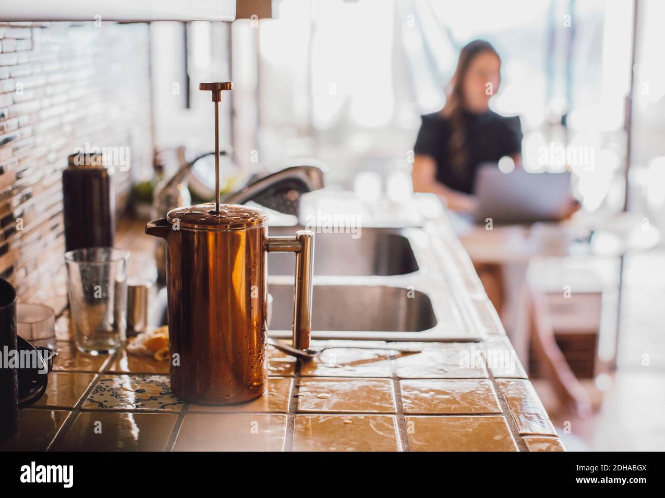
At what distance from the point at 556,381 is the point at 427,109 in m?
2.13

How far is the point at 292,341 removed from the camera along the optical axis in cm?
109

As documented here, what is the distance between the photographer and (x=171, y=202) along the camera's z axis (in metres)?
1.49

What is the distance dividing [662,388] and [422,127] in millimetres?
1976

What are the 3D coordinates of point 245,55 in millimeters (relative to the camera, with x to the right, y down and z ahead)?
(-580, -1288, 4563)

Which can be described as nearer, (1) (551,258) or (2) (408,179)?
(1) (551,258)

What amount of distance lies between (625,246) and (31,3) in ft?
7.96

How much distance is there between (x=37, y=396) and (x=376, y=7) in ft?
13.1

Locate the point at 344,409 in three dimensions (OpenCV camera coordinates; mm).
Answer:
(16, 221, 939)

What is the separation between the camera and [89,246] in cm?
132

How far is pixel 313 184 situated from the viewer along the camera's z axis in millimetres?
1354

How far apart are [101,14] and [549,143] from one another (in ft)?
12.9

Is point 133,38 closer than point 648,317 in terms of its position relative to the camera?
Yes

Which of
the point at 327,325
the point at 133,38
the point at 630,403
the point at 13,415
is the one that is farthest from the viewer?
the point at 630,403

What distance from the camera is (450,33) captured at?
170 inches

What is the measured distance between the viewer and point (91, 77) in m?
1.80

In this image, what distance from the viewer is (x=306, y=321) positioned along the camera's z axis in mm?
1041

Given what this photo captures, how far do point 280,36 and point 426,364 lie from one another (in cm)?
378

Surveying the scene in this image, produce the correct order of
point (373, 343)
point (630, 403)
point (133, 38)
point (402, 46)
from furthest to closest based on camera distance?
point (402, 46) → point (630, 403) → point (133, 38) → point (373, 343)

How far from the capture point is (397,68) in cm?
448

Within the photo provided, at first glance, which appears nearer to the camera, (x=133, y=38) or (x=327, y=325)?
(x=327, y=325)

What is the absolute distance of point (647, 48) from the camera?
4017 mm

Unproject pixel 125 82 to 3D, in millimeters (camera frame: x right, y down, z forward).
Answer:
(-656, -528, 2171)
